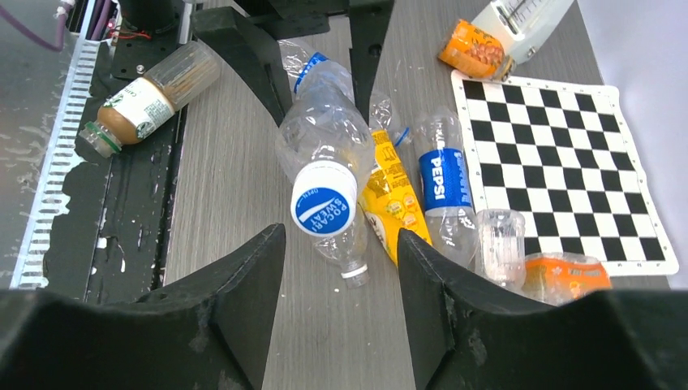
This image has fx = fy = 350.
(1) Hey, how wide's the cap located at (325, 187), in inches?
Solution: Looks like 1.1 in.
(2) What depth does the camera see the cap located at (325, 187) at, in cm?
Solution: It's about 15.2 cm away.
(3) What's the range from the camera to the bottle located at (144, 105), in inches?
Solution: Estimated at 15.1 in.
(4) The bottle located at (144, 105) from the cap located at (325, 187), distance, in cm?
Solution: roughly 32.8 cm
